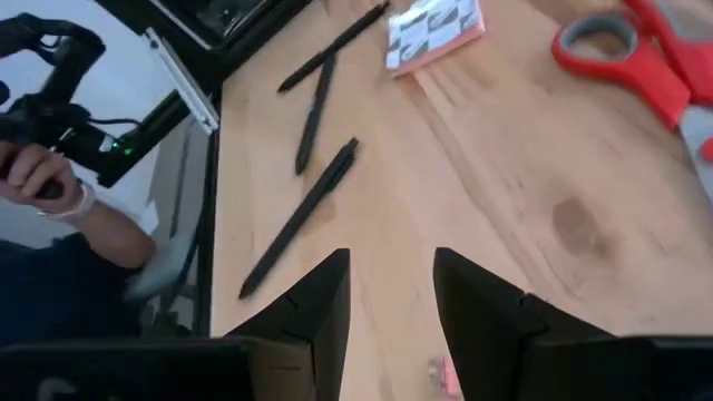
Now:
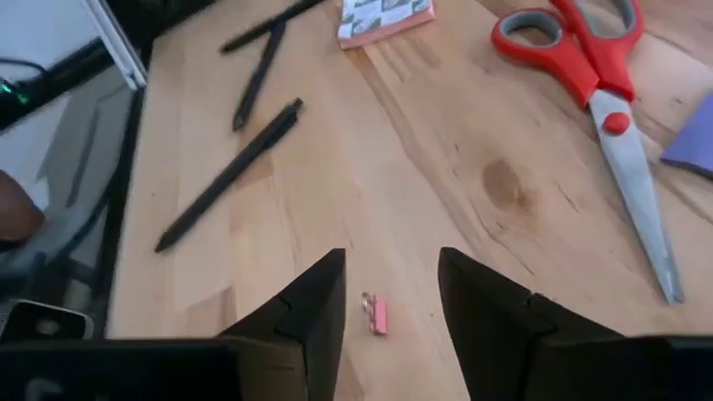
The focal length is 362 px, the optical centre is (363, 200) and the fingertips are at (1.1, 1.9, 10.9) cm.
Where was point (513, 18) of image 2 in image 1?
[576, 26]
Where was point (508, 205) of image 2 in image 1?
[583, 252]
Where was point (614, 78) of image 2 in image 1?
[709, 91]
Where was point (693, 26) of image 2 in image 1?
out of view
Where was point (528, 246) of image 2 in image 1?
[609, 299]
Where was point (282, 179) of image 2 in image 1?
[346, 223]
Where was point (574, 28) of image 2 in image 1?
[653, 30]
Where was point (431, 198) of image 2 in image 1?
[497, 244]
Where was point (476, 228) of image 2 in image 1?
[548, 279]
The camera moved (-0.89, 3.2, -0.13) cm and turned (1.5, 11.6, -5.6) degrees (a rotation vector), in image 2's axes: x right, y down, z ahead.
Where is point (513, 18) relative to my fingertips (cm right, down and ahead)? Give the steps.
In image 1: (576, 26)
Lens distortion: small
With the camera's turn undone = (576, 26) rotated by (-1.5, -11.6, 5.6) degrees = (498, 69)
Shift in y = 69 - 18 = 51 px
Pixels from centre = 69 - 200 = -131 px
Depth = (focal length * move down - pixels from centre * move ahead) / shift = (362 * 3.2 - (-131) * (-0.13)) / 51 = (1158.4 - 17.03) / 51 = 1141.37 / 51 = 22.4 cm
Right of the camera: about 9.4 cm
Down from the camera: about -11.4 cm
From the fingertips = (right, down, depth) - fingertips = (9.4, -11.4, 22.4) - (1.1, 1.9, 10.9) = (8.3, -13.3, 11.5) cm
Is that point where the fingertips would close? no
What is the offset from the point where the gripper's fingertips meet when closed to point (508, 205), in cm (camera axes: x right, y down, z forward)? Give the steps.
In image 1: (583, 252)
Lens distortion: small
With the camera's turn undone = (583, 252) rotated by (-1.5, -11.6, 5.6) degrees = (488, 273)
Shift in y = 273 - 205 = 68 px
Pixels from centre = 273 - 200 = 73 px
Depth = (focal length * move down - pixels from centre * move ahead) / shift = (362 * 3.2 - 73 * (-0.13)) / 68 = (1158.4 - (-9.49)) / 68 = 1167.89 / 68 = 17.2 cm
Right of the camera = (x - centre x) * depth / focal length = (508 - 363) * 17.2 / 362 = 6.9 cm
Down from the camera = (y - centre y) * depth / focal length = (205 - 200) * 17.2 / 362 = 0.2 cm
From the fingertips = (right, down, depth) - fingertips = (6.9, 0.2, 17.2) - (1.1, 1.9, 10.9) = (5.8, -1.7, 6.3) cm
Is that point where the fingertips would close? no
